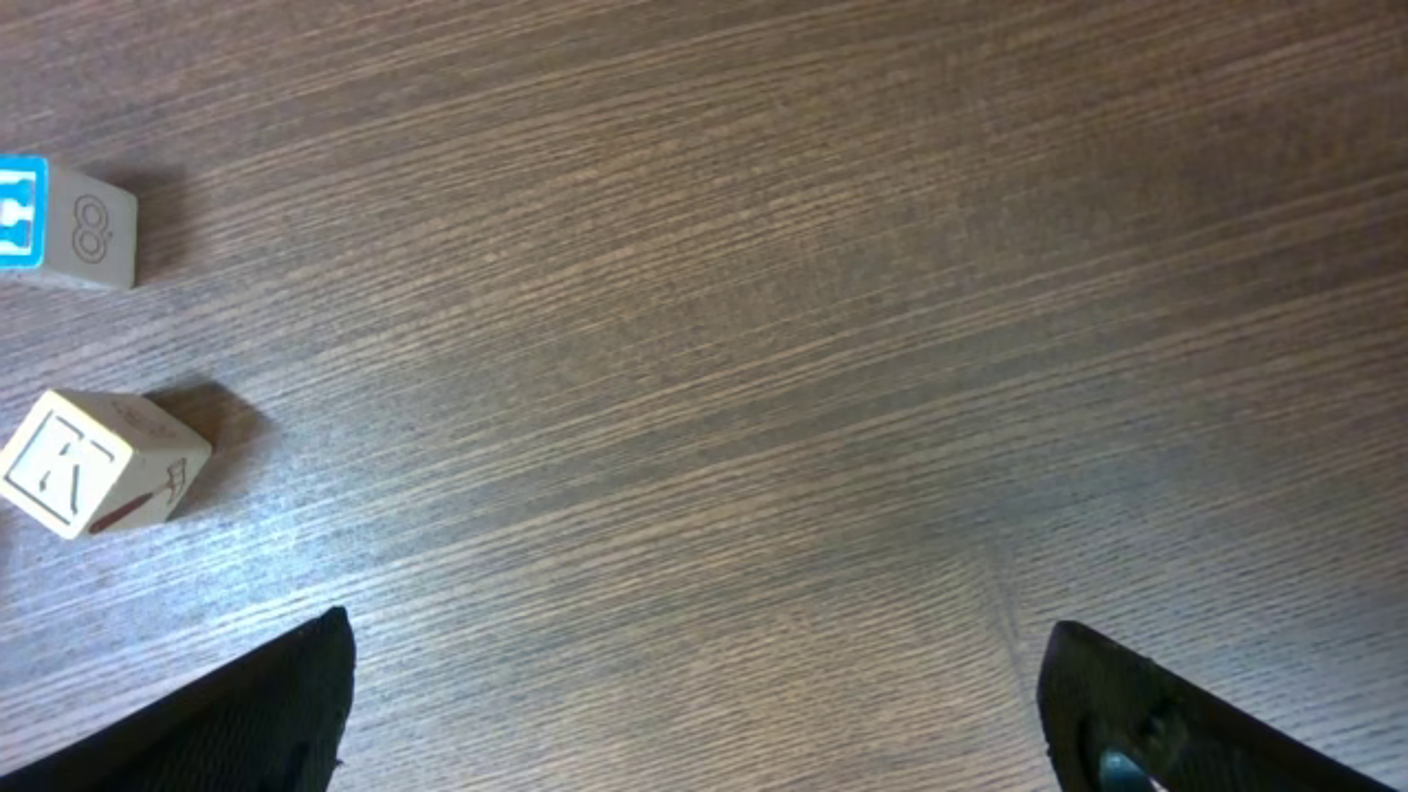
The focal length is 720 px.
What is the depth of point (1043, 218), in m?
0.217
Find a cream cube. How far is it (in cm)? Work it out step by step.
Pixel: (104, 458)
Edges: (53, 530), (143, 398)
Size in the image = √((143 − 53)² + (530 − 398)²) = 160 px
True size ≈ 4.2 cm
Distance from the camera = focal length × true size / size in the image = 720 × 4.2 / 160 = 18.9 cm
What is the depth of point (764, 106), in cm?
22.1
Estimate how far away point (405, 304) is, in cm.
21.8
